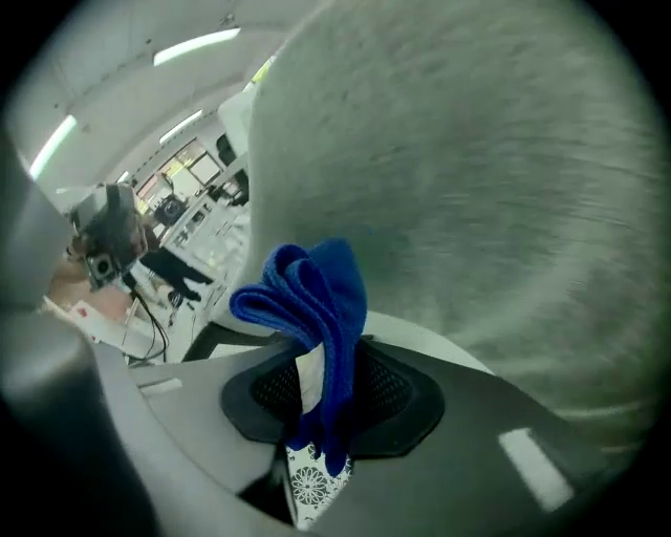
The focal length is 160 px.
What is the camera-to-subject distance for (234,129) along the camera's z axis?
265 millimetres

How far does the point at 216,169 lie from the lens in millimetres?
4264

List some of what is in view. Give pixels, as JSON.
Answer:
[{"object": "cloth", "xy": [309, 290]}]
